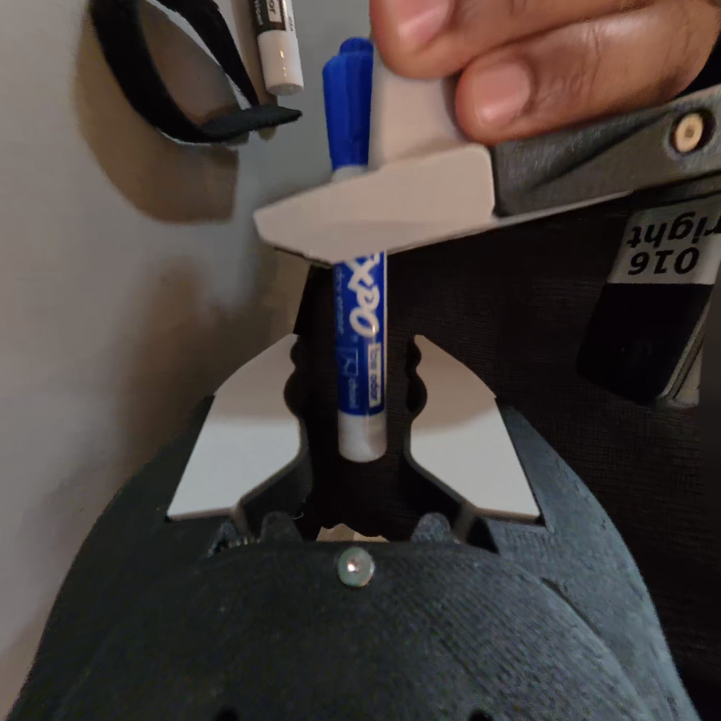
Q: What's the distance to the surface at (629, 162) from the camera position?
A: Depth: 6.0 centimeters.
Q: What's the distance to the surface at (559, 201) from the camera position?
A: Depth: 6.4 centimeters.
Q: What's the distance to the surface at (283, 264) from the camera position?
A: Depth: 18.0 centimeters.
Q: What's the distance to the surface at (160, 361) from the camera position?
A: Depth: 12.0 centimeters.
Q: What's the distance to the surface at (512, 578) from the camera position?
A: Depth: 4.9 centimeters.
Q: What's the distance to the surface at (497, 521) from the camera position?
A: Depth: 6.1 centimeters.
